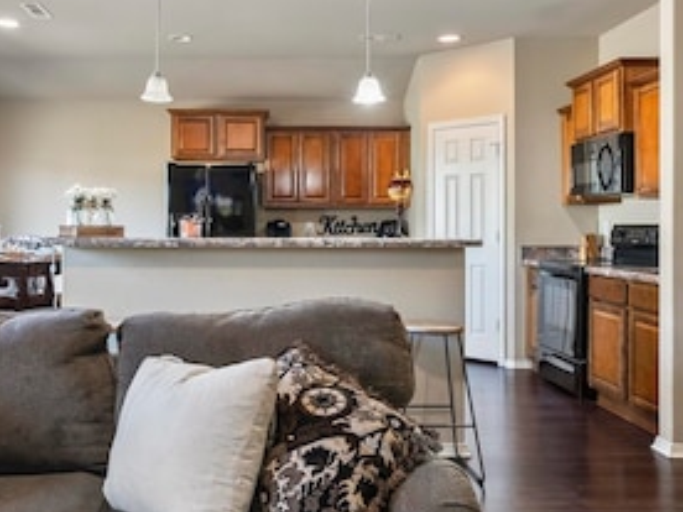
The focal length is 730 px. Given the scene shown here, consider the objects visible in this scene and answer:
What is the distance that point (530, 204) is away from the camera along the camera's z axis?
6187mm

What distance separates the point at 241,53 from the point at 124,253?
11.6 ft

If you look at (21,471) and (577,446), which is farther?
(577,446)

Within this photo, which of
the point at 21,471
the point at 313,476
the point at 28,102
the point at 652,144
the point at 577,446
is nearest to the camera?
the point at 313,476

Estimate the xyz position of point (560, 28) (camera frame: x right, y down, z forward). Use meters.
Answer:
(1.65, -1.76, 5.83)

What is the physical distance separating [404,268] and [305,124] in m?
4.12

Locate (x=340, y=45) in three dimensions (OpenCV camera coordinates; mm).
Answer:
(-35, -1795, 6210)

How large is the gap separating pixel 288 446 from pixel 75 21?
4.55 metres

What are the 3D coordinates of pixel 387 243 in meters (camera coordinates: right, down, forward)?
(0.19, -0.06, 3.38)

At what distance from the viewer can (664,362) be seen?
3.97 meters

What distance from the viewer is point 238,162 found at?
7.04 meters

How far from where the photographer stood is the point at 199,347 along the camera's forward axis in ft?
6.48

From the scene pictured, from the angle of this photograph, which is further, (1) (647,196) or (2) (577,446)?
(1) (647,196)

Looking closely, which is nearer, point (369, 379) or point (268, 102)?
point (369, 379)

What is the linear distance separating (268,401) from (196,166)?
5661 millimetres

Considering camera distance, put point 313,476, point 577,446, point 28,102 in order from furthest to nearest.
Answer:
point 28,102 > point 577,446 > point 313,476

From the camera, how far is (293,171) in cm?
719

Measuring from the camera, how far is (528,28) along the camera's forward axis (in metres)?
5.81

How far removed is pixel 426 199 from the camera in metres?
6.78

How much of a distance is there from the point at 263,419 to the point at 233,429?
0.07 metres

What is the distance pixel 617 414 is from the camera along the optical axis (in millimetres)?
4786

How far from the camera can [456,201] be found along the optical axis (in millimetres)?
6551

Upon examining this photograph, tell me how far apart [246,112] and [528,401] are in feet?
12.1
